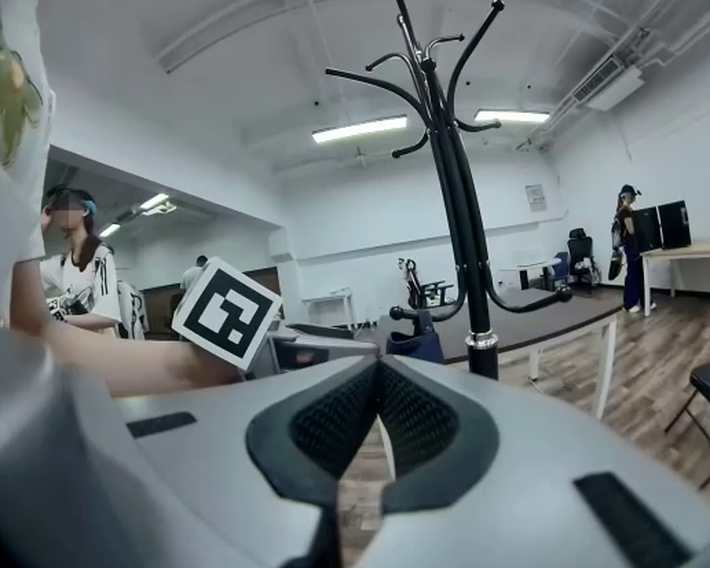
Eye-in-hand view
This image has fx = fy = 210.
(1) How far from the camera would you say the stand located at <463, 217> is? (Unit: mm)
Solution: 279
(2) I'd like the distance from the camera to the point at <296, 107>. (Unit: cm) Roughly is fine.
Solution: 216
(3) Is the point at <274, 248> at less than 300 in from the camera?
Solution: yes
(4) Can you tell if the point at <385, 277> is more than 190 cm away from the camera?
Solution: yes
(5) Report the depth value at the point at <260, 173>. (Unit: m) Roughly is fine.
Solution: 2.94
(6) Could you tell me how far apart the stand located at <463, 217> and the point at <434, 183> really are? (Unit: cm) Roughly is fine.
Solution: 355
